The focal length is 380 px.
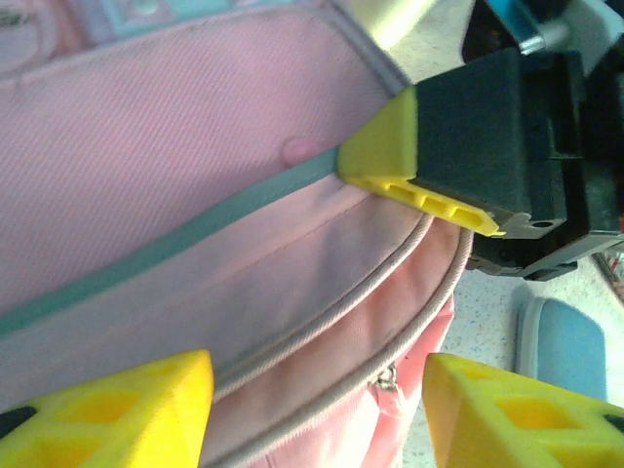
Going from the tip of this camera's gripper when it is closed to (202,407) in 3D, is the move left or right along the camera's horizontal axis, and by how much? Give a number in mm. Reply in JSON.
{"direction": "left", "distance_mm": 27}

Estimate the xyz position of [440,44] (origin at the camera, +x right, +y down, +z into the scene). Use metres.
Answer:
(0.160, -0.235, 0.469)

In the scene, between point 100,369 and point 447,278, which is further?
point 447,278

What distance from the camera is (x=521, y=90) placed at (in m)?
0.122

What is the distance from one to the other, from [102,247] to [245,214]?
0.053 m

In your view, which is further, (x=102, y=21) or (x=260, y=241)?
(x=102, y=21)

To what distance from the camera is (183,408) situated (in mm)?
77

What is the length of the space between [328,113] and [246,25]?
0.207 ft

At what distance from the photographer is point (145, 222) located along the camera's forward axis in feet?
0.471

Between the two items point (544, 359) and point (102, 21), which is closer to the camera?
point (102, 21)

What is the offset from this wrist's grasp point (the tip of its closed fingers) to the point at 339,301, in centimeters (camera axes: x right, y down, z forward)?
(0.9, -1.0, 4.1)

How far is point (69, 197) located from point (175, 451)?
0.107m

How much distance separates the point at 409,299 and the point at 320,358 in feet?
0.131

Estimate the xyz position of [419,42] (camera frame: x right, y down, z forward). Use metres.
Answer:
(0.129, -0.229, 0.452)

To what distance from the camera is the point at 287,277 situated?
139 millimetres

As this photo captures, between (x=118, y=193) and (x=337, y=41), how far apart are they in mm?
133

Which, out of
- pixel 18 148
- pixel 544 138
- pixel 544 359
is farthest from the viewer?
pixel 544 359

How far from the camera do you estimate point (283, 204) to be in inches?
5.75

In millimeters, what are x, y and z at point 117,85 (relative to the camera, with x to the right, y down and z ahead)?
(-82, -63, 159)

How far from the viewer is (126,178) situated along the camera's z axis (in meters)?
0.147

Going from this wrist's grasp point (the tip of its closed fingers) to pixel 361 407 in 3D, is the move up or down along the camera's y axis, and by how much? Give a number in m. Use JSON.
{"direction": "down", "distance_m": 0.040}

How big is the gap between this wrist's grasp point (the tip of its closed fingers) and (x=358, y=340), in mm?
47

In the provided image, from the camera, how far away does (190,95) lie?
0.167m

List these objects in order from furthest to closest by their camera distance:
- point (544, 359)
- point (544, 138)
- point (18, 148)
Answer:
point (544, 359) → point (18, 148) → point (544, 138)

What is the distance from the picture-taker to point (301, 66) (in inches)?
7.40

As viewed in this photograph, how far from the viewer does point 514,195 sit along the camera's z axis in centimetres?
11.1

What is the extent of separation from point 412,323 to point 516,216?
52 mm
